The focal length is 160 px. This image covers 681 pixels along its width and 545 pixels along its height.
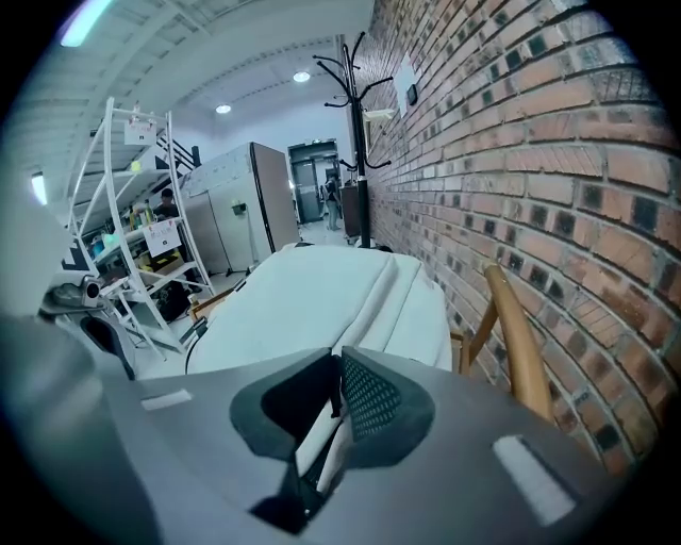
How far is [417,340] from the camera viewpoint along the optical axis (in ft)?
0.374

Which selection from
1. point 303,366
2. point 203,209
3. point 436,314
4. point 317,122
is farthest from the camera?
point 317,122

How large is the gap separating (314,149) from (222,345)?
594.6cm

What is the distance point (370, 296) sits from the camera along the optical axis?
15.5cm

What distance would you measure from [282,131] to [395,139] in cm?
550.7

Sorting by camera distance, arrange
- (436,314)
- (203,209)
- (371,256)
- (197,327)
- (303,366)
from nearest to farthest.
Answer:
(303,366)
(436,314)
(371,256)
(197,327)
(203,209)

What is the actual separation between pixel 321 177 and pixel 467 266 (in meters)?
5.516

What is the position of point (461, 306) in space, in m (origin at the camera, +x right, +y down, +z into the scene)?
(0.458, 0.136, 0.513)

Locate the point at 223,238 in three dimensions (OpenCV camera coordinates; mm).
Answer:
(-1786, -481, 2142)

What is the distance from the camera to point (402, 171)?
3.062ft

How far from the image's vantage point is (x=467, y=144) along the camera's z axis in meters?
0.338

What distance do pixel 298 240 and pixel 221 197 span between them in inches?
57.79

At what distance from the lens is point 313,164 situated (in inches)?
182.00

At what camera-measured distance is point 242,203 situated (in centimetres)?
188.0

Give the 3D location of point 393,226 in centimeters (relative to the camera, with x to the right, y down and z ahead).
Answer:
(47.8, -39.3, 136.6)

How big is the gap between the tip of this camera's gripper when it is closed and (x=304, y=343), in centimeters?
5.2

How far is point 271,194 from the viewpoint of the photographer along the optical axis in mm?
2099

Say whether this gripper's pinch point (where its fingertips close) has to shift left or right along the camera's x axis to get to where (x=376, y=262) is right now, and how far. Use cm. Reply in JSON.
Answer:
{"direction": "right", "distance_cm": 5.1}

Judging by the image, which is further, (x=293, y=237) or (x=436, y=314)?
(x=293, y=237)

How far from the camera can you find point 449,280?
0.592 m

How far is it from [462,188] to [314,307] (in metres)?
0.601

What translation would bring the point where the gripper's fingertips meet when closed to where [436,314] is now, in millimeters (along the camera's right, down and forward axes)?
(94, -13, 21)

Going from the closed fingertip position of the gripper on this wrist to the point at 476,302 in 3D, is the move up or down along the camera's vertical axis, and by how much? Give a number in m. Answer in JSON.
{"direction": "down", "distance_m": 0.055}

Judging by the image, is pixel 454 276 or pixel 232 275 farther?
pixel 232 275

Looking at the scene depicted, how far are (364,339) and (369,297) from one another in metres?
0.042

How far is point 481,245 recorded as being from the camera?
39.0 cm

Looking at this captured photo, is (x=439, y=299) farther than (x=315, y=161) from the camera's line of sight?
No
